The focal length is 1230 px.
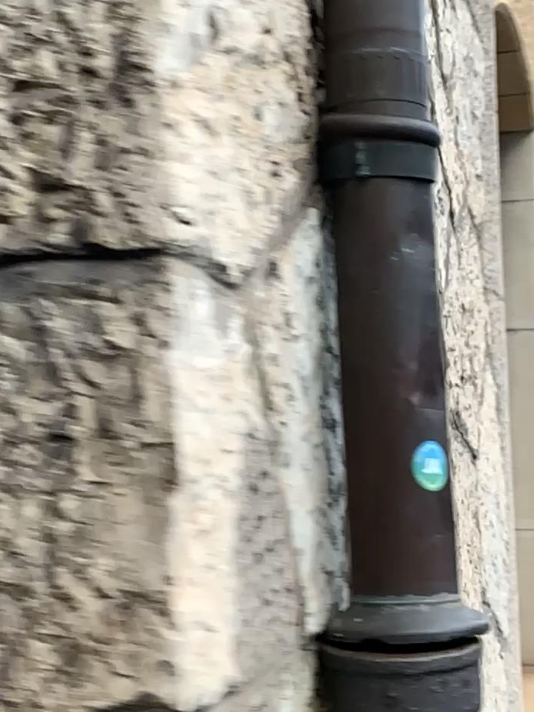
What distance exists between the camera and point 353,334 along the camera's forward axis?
113 centimetres

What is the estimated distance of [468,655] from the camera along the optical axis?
1.07 m

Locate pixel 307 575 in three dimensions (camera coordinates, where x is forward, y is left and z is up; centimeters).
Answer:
(108, -4, -19)

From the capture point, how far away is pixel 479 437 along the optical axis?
2479mm

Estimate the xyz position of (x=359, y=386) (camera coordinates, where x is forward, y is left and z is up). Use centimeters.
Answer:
(113, -9, -3)

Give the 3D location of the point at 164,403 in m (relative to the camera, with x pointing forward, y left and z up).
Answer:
(0.84, 0.07, -0.03)

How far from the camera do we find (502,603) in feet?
8.53

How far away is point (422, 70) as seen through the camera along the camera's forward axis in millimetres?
1153

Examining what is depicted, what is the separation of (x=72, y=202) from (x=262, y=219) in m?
0.22

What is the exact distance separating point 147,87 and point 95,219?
0.10 metres

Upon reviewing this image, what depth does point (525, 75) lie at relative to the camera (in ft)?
12.0

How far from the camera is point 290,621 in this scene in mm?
1047

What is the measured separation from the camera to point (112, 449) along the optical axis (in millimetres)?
841

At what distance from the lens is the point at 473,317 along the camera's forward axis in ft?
8.39
